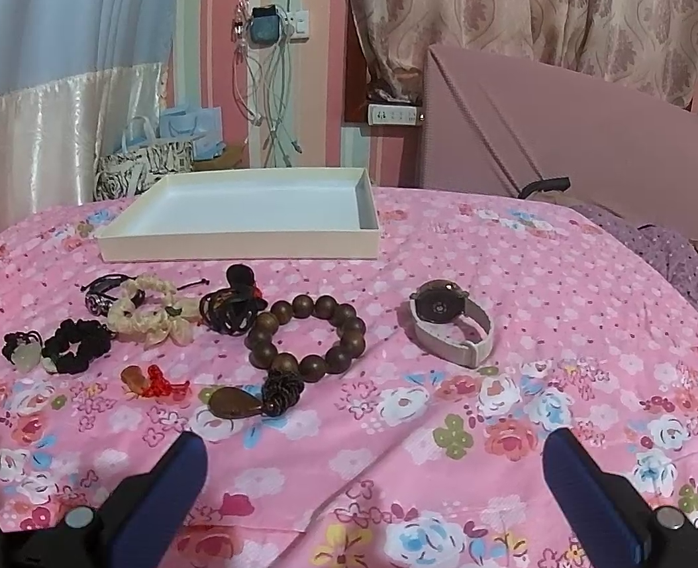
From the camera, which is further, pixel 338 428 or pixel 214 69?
pixel 214 69

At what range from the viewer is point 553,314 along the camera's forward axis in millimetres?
347

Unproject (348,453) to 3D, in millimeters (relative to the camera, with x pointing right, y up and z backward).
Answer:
(-1, -98, -224)

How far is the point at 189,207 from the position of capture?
56.5 centimetres

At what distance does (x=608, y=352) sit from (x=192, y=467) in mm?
339

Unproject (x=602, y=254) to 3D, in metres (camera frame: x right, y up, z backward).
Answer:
(0.337, 0.044, -0.471)

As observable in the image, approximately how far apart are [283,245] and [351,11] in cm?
94.3

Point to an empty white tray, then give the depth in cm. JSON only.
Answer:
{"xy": [238, 245], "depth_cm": 42.2}

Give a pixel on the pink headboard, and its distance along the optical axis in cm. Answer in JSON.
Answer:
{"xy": [602, 156], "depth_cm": 111.6}

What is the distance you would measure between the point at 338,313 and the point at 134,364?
171 mm

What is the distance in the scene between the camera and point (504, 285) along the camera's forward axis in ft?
1.266

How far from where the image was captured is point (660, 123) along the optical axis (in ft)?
3.537

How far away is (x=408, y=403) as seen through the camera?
0.261m

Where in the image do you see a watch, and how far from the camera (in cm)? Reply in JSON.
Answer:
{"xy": [448, 323], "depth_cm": 34.1}

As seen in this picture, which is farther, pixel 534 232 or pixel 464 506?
pixel 534 232

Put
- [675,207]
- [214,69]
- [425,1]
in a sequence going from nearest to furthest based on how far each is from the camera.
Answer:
[425,1] < [214,69] < [675,207]

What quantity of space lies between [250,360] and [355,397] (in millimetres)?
85

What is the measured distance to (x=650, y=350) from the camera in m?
0.298

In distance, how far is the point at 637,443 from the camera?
0.712 ft

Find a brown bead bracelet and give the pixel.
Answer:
(304,333)

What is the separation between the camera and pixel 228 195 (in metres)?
0.605
